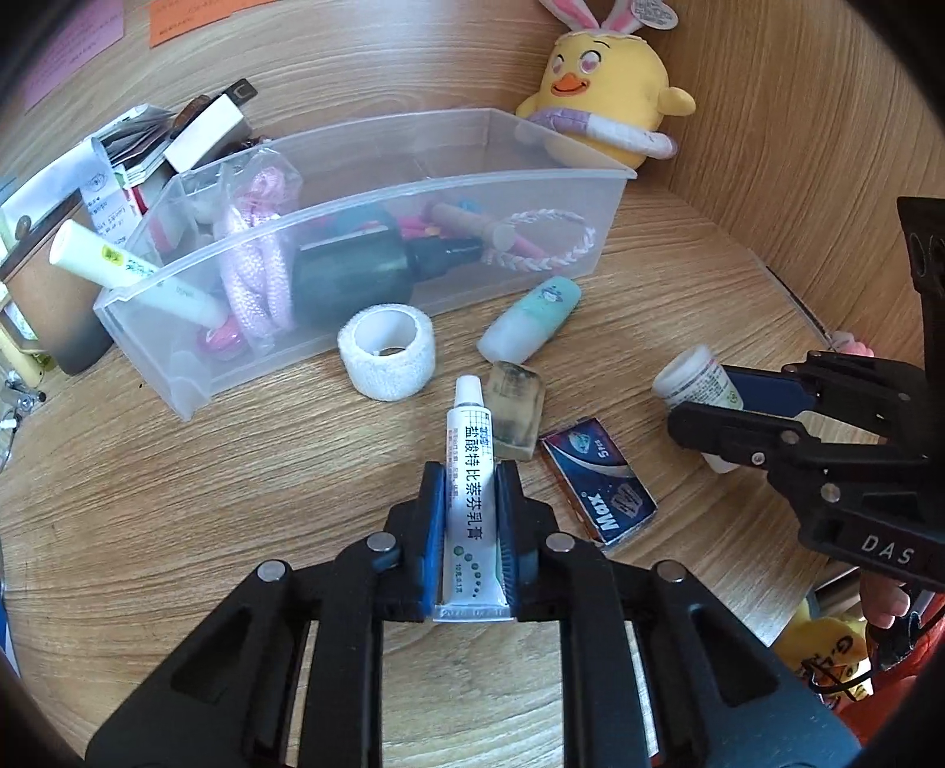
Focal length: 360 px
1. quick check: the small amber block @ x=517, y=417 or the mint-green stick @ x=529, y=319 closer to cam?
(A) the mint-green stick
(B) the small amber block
B
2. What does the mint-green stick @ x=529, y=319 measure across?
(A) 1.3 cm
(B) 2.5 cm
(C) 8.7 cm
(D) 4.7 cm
B
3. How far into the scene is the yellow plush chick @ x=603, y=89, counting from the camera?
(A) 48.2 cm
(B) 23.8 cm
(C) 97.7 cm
B
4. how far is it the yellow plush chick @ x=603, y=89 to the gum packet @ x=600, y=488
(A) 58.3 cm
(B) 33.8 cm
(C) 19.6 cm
B
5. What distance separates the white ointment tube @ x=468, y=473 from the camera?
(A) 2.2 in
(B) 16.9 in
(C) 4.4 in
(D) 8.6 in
C
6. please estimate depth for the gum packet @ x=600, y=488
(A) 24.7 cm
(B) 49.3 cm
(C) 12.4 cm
C
